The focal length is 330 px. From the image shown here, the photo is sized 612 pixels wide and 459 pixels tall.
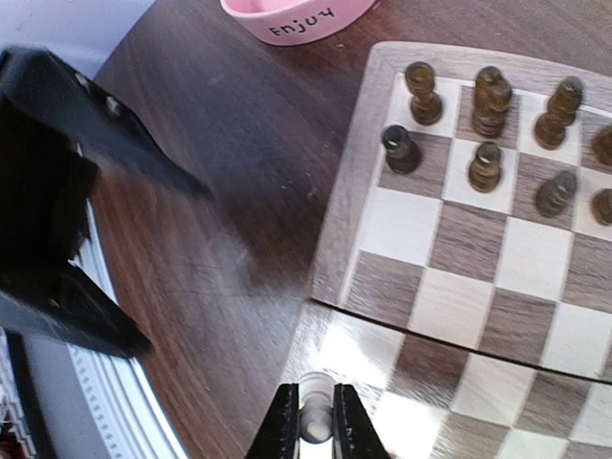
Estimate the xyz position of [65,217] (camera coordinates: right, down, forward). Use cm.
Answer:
(-11.3, -0.4, 12.0)

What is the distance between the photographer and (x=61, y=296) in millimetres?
108

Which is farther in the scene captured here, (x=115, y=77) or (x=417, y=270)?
(x=115, y=77)

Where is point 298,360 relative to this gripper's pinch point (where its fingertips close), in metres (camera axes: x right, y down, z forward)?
(-0.007, 0.010, 0.056)

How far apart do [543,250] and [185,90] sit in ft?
0.943

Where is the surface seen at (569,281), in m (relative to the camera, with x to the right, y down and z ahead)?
(0.107, 0.023, 0.103)

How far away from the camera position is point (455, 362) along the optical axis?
0.119 meters

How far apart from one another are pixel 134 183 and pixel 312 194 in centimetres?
18.3

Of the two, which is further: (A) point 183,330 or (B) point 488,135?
(A) point 183,330

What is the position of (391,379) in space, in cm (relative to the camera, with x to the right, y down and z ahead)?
(3.5, 6.7, 12.9)

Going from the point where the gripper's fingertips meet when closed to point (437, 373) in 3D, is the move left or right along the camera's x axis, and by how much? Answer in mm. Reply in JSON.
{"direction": "right", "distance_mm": 52}

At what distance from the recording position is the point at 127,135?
81mm

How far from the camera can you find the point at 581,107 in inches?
4.28

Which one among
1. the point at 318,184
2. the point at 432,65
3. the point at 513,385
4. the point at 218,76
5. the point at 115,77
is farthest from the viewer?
the point at 115,77

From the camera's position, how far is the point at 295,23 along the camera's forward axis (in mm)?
186

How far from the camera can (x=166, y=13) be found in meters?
0.314

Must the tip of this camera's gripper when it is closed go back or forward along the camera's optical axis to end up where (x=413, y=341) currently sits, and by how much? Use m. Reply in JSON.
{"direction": "forward", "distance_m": 0.036}

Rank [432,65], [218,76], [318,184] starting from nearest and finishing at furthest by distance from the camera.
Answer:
[432,65] < [318,184] < [218,76]

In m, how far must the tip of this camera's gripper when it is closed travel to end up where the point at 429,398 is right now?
0.060

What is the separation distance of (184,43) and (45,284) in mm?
277

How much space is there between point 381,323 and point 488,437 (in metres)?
0.074

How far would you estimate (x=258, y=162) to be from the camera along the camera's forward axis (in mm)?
209

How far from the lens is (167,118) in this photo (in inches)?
10.34

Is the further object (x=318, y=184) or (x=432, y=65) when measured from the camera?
(x=318, y=184)

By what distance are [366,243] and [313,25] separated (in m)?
0.151

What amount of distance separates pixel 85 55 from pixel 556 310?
628 mm

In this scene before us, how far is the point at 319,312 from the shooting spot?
14.8cm
